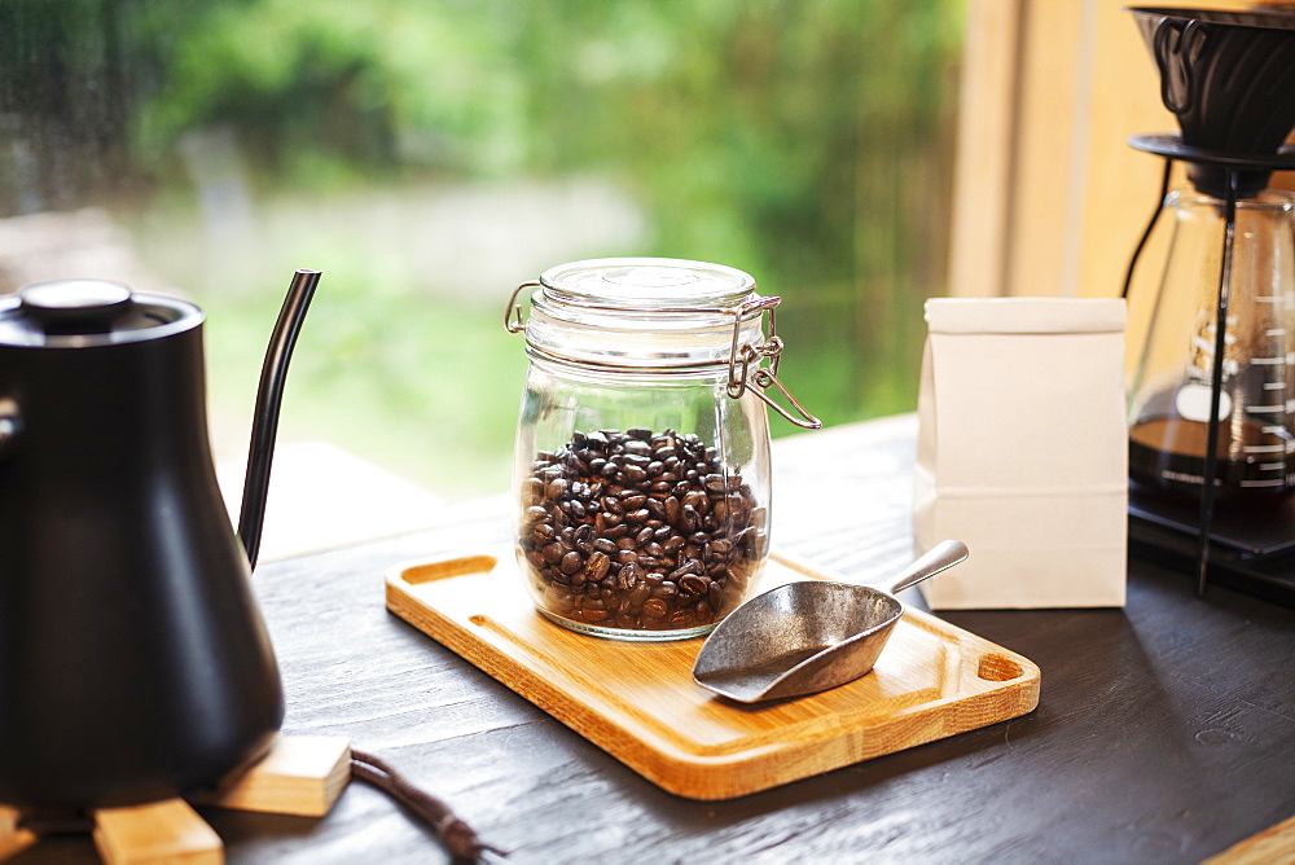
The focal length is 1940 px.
1. distance from the glass jar near (645, 443) to the metal coffee scoop near (810, 633) (metres)? Format: JSON
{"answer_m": 0.104}
2. distance from the metal wire clasp near (762, 373) to the white paper bag near (1024, 451) (metres)? Format: JSON
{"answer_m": 0.142}
3. distance from the glass jar lid near (657, 323) to point (312, 706) (metres)? Format: JSON
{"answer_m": 0.205}
4. distance from point (686, 404) to point (548, 562) (metres)? Format: JSON
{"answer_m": 0.087}
5. From where this photo was taken, how far away is the metal wire clasp near (762, 373) (metres)? Format: JSON
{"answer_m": 0.809}
6. distance from camera to the white paper bag (metres)? Format: JSON
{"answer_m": 0.874}
7. Find out if the glass jar lid near (657, 323) is farther than 0.6 m from the camera
Format: JSON
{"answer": true}
